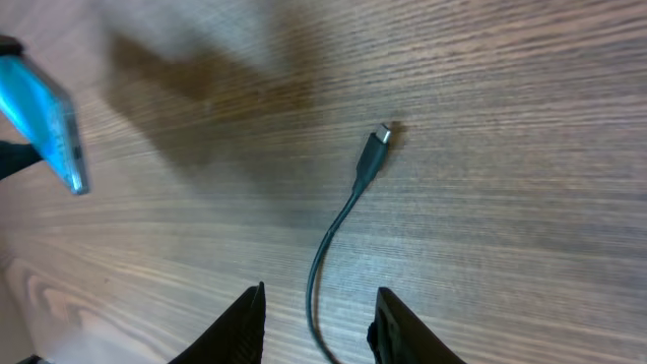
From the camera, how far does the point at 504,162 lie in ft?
0.473

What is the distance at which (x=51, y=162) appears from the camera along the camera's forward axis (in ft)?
0.672

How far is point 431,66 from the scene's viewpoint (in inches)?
5.86

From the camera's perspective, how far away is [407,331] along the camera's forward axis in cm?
6.6

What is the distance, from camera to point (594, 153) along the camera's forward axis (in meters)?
0.128

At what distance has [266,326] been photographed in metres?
0.261

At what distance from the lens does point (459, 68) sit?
0.470 ft

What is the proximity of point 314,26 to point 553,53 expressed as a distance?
0.356 feet

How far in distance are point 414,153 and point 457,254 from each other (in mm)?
56

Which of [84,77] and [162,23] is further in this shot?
[84,77]

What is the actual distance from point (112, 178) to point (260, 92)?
0.713ft

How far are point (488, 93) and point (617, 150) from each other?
0.051m

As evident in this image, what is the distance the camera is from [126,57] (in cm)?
26.1

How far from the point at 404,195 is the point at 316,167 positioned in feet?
0.178

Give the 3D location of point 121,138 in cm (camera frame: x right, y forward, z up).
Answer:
(-18.4, 29.6, 3.9)

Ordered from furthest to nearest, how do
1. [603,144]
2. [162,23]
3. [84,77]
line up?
1. [84,77]
2. [162,23]
3. [603,144]

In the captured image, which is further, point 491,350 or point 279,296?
point 279,296

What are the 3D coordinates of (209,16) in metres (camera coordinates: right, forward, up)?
(-0.072, 0.206, 0.105)

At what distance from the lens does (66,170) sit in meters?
0.192

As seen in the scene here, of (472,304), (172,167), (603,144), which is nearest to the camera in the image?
(603,144)

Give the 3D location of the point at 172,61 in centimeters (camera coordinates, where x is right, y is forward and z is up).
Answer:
(-10.9, 23.5, 8.7)

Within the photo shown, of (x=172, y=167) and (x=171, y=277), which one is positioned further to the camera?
(x=171, y=277)

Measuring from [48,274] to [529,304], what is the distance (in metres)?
0.645
